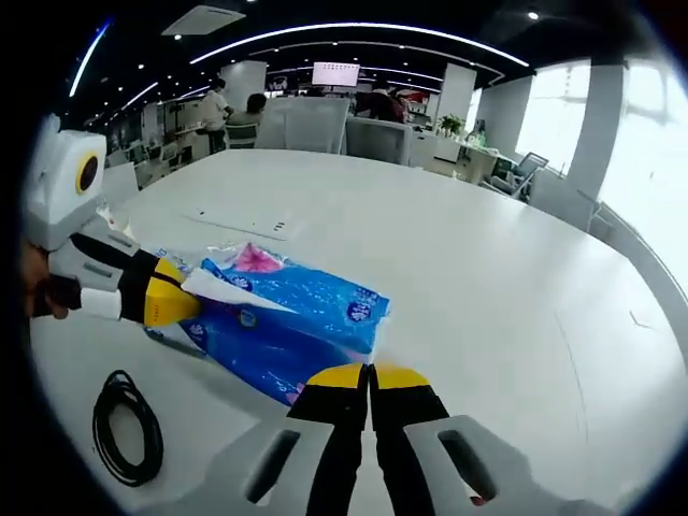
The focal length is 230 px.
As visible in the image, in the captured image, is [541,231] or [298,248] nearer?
[298,248]

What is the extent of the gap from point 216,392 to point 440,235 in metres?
0.428

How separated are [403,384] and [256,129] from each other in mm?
2926

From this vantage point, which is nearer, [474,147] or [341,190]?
[341,190]

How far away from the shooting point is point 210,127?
2.468m

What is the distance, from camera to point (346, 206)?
465 millimetres

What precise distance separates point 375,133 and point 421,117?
414.1cm

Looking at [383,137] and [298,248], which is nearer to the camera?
[298,248]

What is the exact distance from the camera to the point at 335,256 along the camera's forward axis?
333 millimetres

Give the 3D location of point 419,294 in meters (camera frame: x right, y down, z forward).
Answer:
(0.075, 0.041, 0.293)

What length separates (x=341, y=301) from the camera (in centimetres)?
14.8

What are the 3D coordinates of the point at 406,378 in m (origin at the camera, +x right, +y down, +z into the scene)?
(0.020, 0.052, 0.091)

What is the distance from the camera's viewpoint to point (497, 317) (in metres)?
0.273

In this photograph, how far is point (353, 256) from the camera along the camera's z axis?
1.109 feet

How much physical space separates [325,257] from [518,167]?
280.7 cm

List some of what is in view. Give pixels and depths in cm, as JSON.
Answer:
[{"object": "table", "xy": [484, 258], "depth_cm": 38.3}, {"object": "blue tissue pack", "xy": [288, 326], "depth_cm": 12.6}]

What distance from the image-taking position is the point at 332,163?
2.382 ft

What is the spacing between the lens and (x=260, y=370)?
0.123 meters
